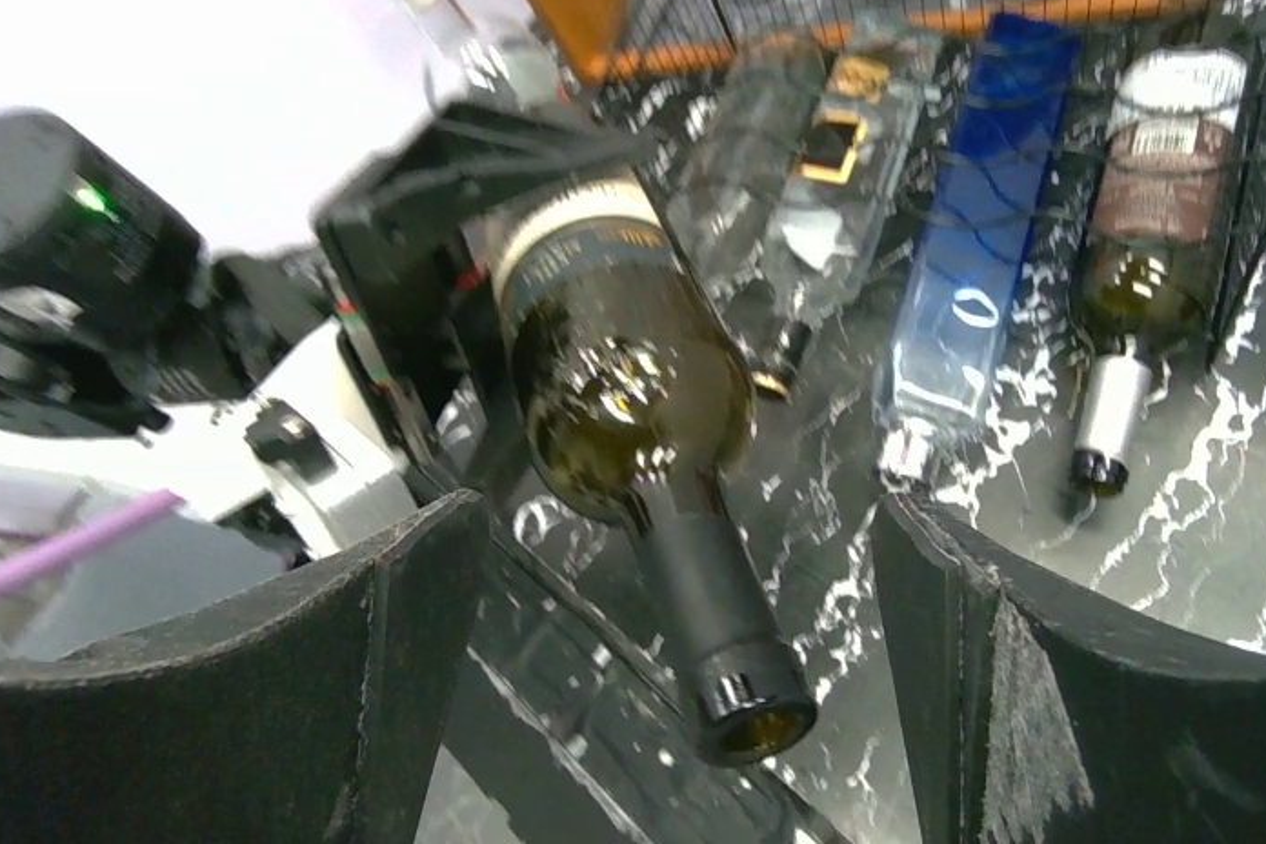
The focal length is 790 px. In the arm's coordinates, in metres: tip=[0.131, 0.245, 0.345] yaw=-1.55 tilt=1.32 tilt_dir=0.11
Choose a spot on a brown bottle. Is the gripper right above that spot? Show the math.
Brown bottle: at (1152, 208)
Spot straight below the gripper: (759, 568)
Offset right in the image ≈ 0.162 m
Offset up in the image ≈ 0.221 m
Image right, in the arm's axes = (cos(yaw), sin(yaw)) = (cos(-1.55), sin(-1.55)) = (0.021, -1.000)
Image up, in the arm's axes = (-sin(yaw), cos(yaw)) = (1.000, 0.021)
Move = offset right * image right + offset up * image up = 0.162 * (0.021, -1.000) + 0.221 * (1.000, 0.021) = (0.224, -0.157) m
New position = tip + move = (0.131, 0.245) + (0.224, -0.157) = (0.355, 0.088) m
Distance to move = sqrt(0.224^2 + (-0.157)^2) = 0.274 m
Lined up (within 0.02 m)? 0.274 >= 0.02, so no
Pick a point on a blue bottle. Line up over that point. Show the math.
Blue bottle: at (970, 244)
Spot straight below the gripper: (759, 568)
Offset right in the image ≈ 0.069 m
Offset up in the image ≈ 0.226 m
Image right, in the arm's axes = (cos(yaw), sin(yaw)) = (cos(-1.55), sin(-1.55)) = (0.021, -1.000)
Image up, in the arm's axes = (-sin(yaw), cos(yaw)) = (1.000, 0.021)
Move = offset right * image right + offset up * image up = 0.069 * (0.021, -1.000) + 0.226 * (1.000, 0.021) = (0.227, -0.064) m
New position = tip + move = (0.131, 0.245) + (0.227, -0.064) = (0.358, 0.181) m
Distance to move = sqrt(0.227^2 + (-0.064)^2) = 0.236 m
Lined up already (within 0.02 m)? 0.236 >= 0.02, so no
